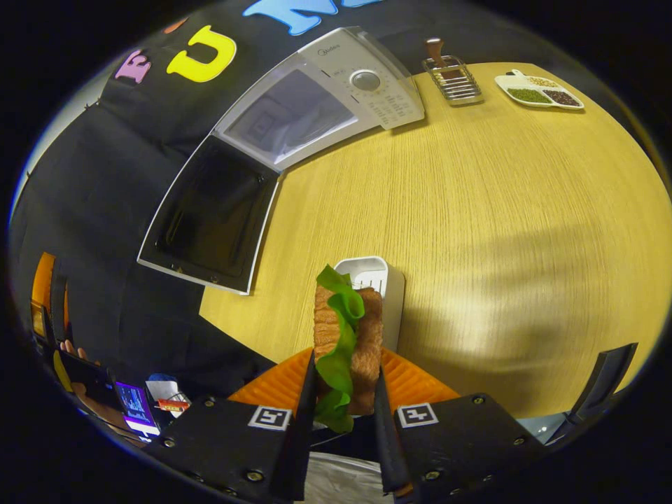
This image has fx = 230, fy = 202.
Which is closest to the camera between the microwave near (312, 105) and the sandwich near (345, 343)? The sandwich
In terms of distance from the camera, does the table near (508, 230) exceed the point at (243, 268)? No
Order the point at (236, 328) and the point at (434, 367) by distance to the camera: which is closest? The point at (434, 367)
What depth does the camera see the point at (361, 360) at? Roughly 4.2 inches
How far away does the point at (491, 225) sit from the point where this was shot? Roughly 7.5 inches
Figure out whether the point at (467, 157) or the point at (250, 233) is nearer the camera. The point at (467, 157)
